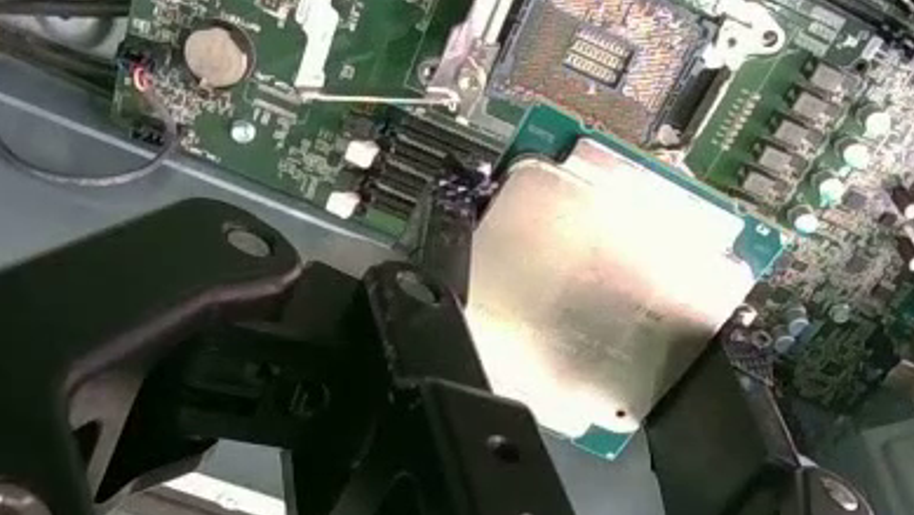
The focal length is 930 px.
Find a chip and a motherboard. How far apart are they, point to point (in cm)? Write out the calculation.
Chip: at (600, 48), depth: about 29.6 cm
Motherboard: at (839, 8), depth: about 28.7 cm
Difference in the image plane: about 7.4 cm
Depth difference = 29.6 - 28.7 = 0.9 cm
Total distance = sqrt(difference in the image plane^2 + depth difference^2) = sqrt(7.4^2 + 0.9^2) = 7.5 cm
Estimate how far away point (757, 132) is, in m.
0.314
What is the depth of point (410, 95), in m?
0.310
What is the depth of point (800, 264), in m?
0.343
